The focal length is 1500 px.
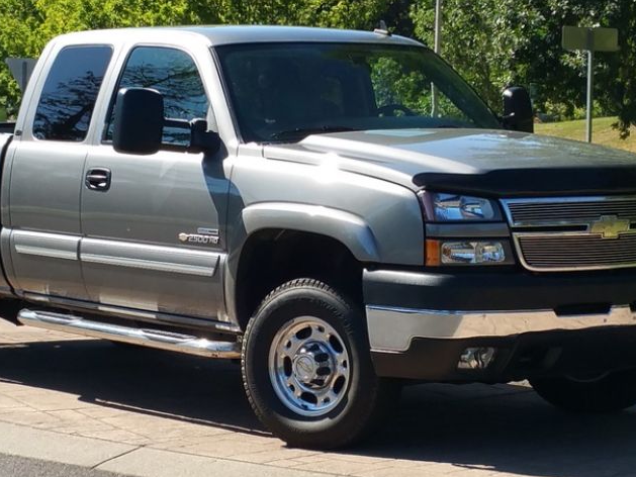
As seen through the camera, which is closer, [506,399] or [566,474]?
[566,474]

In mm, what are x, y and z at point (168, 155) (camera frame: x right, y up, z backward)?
(-784, 437, -7821)

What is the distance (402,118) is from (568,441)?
1945mm

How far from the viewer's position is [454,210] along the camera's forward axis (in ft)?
21.7

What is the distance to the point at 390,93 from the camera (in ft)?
27.5

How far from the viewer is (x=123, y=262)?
7.95 m

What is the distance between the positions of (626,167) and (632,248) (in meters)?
0.38

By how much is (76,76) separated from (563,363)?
11.4 feet

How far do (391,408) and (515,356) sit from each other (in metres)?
0.67

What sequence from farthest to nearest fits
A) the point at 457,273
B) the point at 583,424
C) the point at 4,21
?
the point at 4,21 > the point at 583,424 > the point at 457,273

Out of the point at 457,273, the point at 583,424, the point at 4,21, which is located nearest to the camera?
the point at 457,273

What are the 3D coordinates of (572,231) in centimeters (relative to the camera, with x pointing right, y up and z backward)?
(114, 3, -680)

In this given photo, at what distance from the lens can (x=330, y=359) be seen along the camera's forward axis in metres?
7.11

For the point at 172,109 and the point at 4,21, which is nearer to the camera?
the point at 172,109

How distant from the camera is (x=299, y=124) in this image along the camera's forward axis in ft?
25.5

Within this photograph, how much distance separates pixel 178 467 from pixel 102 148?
2157 millimetres

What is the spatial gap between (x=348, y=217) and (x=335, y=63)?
5.42 ft

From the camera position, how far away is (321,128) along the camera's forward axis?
7.75 m

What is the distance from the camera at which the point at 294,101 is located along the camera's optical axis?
7888 mm

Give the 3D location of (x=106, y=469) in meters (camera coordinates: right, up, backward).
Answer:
(-0.97, -1.06, -6.82)

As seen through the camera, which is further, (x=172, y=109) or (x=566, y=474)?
(x=172, y=109)

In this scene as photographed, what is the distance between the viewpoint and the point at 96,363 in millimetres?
10121

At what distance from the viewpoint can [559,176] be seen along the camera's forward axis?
22.3 ft
